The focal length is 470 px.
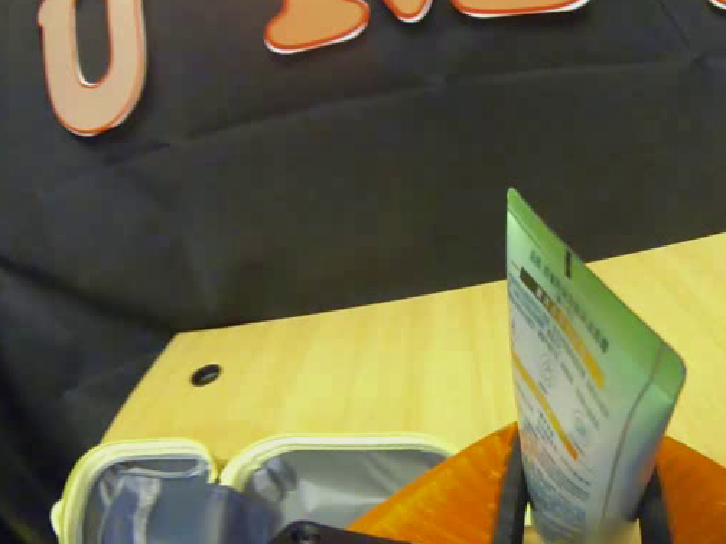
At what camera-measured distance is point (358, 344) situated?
24.75 inches

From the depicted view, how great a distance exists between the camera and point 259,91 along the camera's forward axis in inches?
21.47

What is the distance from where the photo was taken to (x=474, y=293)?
0.653 metres

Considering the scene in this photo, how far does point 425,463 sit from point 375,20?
50.3cm

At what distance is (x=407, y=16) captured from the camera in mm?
450

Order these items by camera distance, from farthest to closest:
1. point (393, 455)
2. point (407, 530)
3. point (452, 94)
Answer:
point (452, 94) > point (393, 455) > point (407, 530)

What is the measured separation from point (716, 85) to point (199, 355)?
87.6 cm

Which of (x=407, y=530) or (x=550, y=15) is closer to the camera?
(x=407, y=530)

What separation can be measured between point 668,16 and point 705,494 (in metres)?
0.567

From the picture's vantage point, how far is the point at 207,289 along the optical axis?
0.757 m

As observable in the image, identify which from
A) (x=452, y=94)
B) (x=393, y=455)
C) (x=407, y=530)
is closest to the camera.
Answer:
(x=407, y=530)

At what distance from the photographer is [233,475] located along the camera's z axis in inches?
14.11

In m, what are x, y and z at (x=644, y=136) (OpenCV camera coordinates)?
(0.343, -0.198, 0.476)

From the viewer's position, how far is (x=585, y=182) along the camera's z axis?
53.2 centimetres

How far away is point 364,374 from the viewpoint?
560 millimetres

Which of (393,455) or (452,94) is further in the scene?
(452,94)

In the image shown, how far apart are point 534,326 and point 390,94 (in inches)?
19.35

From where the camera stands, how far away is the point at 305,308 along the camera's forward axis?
28.97 inches

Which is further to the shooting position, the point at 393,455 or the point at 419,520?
the point at 393,455

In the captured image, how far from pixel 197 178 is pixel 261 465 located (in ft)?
1.477

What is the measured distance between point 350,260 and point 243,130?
25.2 cm

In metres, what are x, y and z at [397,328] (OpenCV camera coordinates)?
(0.045, 0.086, 0.633)

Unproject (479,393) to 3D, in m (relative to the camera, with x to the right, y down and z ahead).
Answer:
(0.114, 0.146, 0.465)
